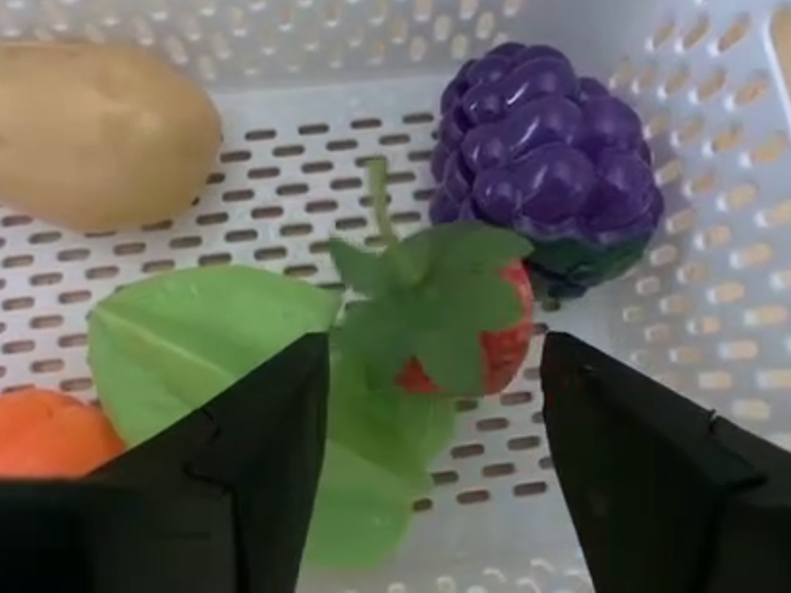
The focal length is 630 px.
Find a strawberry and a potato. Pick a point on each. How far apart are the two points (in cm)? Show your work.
Strawberry: at (463, 317), depth ~ 11.3 cm
Potato: at (83, 134), depth ~ 13.1 cm
Difference in the image plane ~ 8.6 cm
Depth difference = 13.1 - 11.3 = 1.8 cm
Total distance = sqrt(difference in the image plane**2 + depth difference**2) = sqrt(8.6**2 + 1.8**2) = 8.8 cm
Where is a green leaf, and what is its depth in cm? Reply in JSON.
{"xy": [203, 346], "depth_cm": 12.2}
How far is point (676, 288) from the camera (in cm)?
13.7
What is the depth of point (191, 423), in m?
0.07
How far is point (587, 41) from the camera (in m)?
0.15
